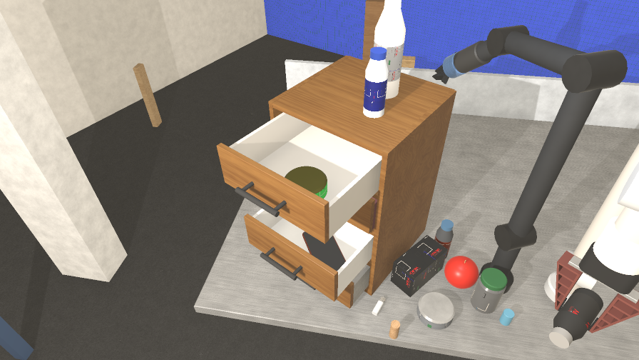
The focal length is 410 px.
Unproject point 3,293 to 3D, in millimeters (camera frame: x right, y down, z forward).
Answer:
(-1649, 593, 2132)

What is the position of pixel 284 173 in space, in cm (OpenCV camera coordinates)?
(-7.3, -1.4, 86.1)

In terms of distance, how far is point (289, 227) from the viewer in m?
1.041

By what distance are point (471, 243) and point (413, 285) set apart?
268 mm

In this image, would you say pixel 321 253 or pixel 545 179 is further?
pixel 321 253

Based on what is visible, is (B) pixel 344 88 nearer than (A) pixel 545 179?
No

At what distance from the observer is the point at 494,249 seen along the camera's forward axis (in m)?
1.132

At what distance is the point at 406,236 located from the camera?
1.059m

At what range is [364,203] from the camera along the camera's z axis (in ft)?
2.586

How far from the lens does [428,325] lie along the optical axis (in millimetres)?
955

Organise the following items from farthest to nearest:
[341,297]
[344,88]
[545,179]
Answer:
[341,297]
[344,88]
[545,179]

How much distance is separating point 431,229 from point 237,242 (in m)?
0.562

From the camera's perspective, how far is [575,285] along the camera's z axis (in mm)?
959

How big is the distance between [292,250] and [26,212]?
1.636 m

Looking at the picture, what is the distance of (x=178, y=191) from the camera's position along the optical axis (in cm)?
270.0

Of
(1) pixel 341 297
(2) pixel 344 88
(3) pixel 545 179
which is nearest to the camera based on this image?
(3) pixel 545 179

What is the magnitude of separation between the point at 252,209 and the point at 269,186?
21.61 inches

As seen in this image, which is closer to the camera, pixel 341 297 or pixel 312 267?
pixel 312 267

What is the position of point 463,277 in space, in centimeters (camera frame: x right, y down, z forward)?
(35.1, 23.6, 99.3)

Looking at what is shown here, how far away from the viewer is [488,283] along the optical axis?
0.921 metres

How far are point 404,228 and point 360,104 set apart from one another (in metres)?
0.346

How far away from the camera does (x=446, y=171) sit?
4.544 ft

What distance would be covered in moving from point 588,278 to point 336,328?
583 millimetres
